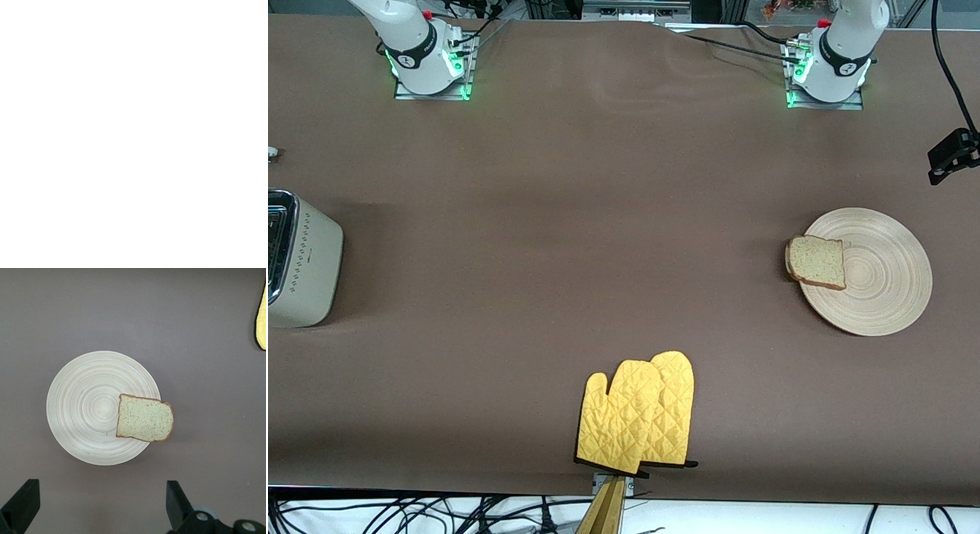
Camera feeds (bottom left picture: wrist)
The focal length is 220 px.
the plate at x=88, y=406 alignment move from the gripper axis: 2.7 inches to the left, 0.6 inches up
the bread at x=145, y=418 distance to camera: 21.2 inches
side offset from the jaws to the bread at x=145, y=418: 3.1 inches to the right
